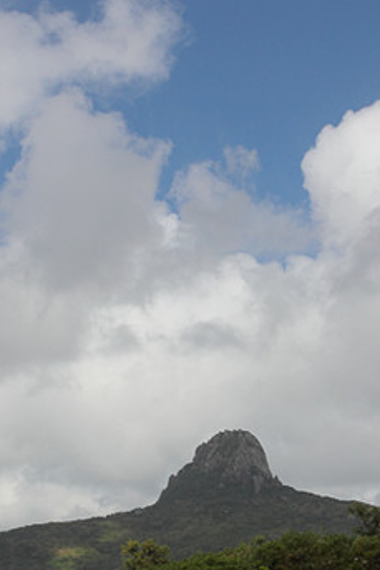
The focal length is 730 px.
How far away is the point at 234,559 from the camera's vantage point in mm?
31249

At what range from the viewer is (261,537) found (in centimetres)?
3678

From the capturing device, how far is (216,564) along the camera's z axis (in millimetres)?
30365

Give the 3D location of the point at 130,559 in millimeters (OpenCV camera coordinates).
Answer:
(-3861, 17937, 45938)

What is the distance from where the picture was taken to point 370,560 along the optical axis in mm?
31419

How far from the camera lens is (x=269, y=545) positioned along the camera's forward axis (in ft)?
103

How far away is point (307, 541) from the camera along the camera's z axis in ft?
103

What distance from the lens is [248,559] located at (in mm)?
30744

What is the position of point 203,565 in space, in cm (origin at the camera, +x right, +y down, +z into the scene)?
(57, 1210, 3029)

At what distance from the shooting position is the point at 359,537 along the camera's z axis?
32.8 meters

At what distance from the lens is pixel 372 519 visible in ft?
114
